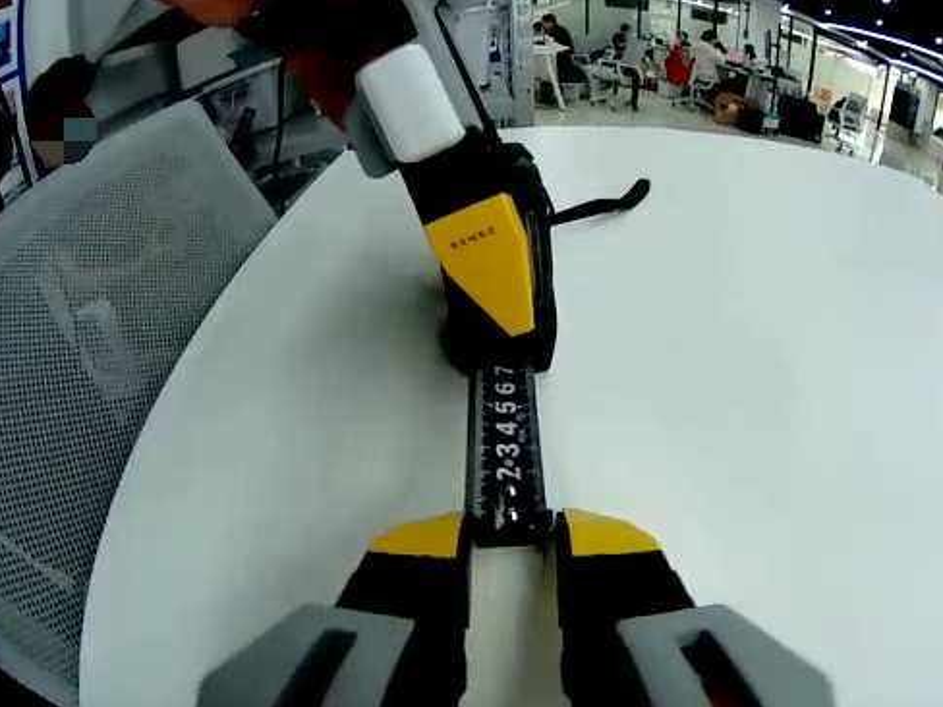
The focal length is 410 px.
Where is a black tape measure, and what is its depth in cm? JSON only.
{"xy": [509, 514], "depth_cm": 11.1}
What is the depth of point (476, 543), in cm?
10.8
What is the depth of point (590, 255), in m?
0.254
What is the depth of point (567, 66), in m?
4.032
